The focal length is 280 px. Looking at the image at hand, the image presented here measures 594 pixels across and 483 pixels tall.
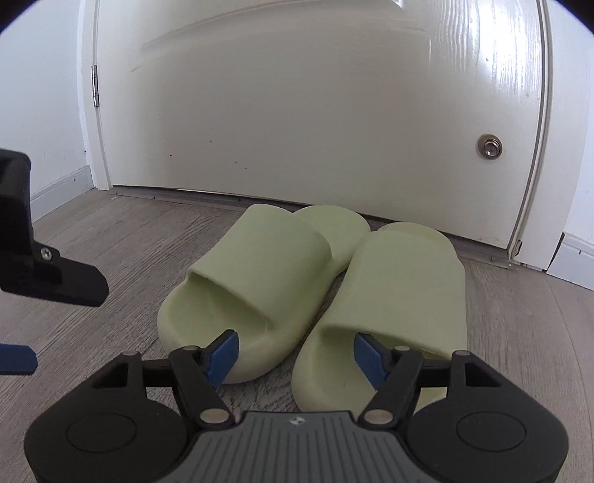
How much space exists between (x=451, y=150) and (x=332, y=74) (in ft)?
0.566

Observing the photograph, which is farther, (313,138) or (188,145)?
(188,145)

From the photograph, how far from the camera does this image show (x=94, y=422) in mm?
43

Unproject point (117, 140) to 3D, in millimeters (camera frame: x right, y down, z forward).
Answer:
(-412, -287, 485)

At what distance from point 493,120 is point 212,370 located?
1.187 ft

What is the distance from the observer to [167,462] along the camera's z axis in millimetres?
39

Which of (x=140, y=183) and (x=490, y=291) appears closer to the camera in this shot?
(x=490, y=291)

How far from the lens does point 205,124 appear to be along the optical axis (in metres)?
0.386

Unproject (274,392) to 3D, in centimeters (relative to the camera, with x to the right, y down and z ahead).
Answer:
(-1.7, 9.0, 18.4)

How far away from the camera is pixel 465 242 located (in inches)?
13.06

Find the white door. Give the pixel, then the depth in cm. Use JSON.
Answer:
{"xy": [297, 112], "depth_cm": 32.7}

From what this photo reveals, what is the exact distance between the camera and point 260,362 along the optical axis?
0.585 feet

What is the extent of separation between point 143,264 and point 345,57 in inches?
14.68

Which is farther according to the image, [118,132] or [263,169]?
[118,132]

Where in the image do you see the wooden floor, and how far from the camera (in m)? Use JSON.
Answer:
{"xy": [111, 238], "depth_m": 0.395}

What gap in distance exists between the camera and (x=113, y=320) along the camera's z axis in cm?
25.0

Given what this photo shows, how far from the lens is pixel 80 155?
54.3 cm

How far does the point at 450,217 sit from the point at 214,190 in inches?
14.79

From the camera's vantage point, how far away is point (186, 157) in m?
0.438
